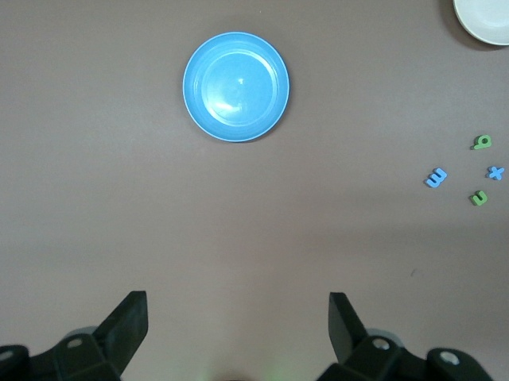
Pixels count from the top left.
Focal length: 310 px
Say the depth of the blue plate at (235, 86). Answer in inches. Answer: 23.3 inches.
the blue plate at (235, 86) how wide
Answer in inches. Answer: 7.8 inches.
